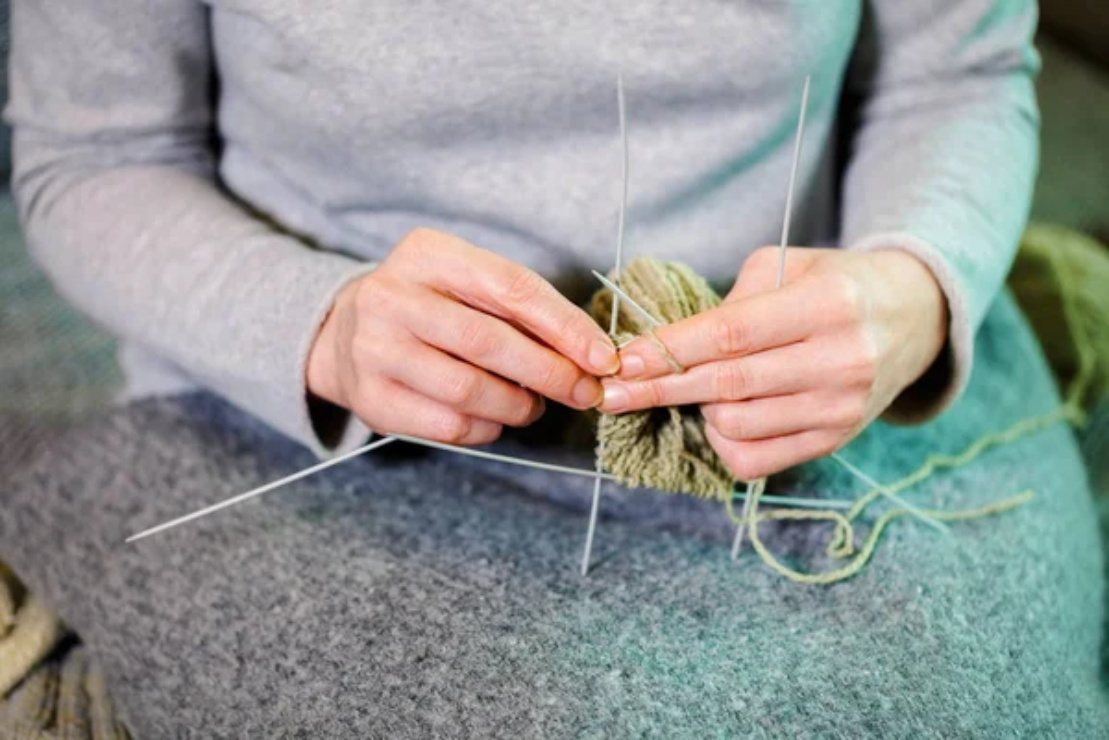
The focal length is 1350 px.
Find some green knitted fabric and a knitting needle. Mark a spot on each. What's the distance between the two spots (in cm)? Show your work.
Green knitted fabric: pixel (666, 428), depth ≈ 54.9 cm
Knitting needle: pixel (616, 300), depth ≈ 52.9 cm
Offset in the image plane ≈ 5.5 cm
Depth offset = 54.9 - 52.9 = 2.0 cm
Straight-line distance = sqrt(offset in the image plane^2 + depth offset^2) = sqrt(5.5^2 + 2.0^2) = 5.9 cm
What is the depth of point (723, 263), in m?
0.652
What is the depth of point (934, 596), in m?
0.547
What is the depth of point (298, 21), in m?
0.576
